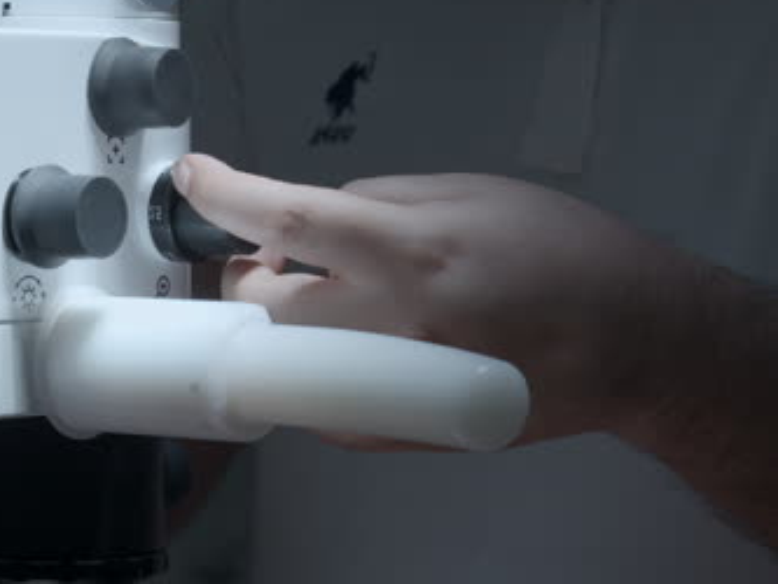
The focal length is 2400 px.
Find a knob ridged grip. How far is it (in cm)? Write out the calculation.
Location: (139, 87)
Endpoints: (89, 85), (195, 89)
Span in the image = √((195 − 89)² + (89 − 85)²) = 106 px
Actual span ≈ 3.6 cm
Distance = focal length × actual span / span in the image = 2400 × 3.6 / 106 = 81.5 cm
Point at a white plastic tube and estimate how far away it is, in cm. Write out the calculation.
Location: (262, 379)
Endpoints: (43, 360), (524, 402)
Span in the image = √((524 − 43)² + (402 − 360)²) = 483 px
Actual span ≈ 15.1 cm
Distance = focal length × actual span / span in the image = 2400 × 15.1 / 483 = 75.0 cm
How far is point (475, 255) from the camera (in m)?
0.82
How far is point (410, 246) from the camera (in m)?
0.81
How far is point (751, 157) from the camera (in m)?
1.10
